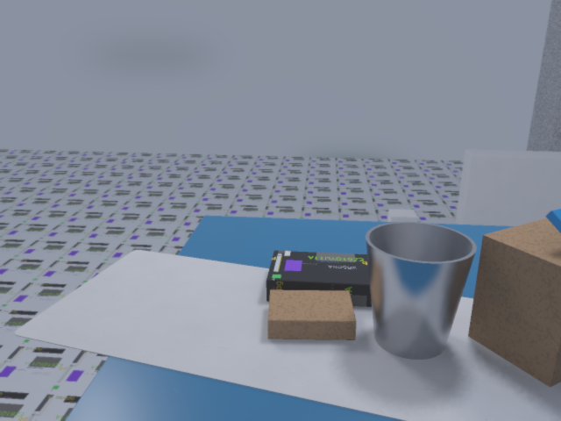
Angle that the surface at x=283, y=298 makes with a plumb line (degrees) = 90°
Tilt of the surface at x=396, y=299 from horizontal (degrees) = 82°
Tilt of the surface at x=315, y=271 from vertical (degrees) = 90°
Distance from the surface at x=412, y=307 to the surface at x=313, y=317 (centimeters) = 9.3 centimetres
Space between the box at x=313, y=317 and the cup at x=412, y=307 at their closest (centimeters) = 1.5 centimetres
